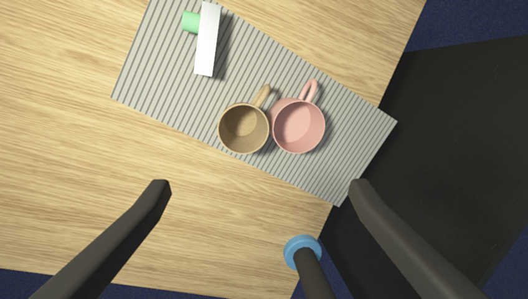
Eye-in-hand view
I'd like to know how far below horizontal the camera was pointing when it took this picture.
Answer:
71 degrees
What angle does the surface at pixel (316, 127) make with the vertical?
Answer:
1 degree
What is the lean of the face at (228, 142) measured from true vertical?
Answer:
4 degrees
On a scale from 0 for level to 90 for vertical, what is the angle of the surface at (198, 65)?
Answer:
0 degrees
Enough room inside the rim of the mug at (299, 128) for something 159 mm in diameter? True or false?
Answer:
False
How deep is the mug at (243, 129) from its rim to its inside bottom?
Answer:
88 mm
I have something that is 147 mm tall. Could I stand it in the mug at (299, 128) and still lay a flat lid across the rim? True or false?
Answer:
False
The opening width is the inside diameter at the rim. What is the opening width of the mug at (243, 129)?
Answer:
77 mm
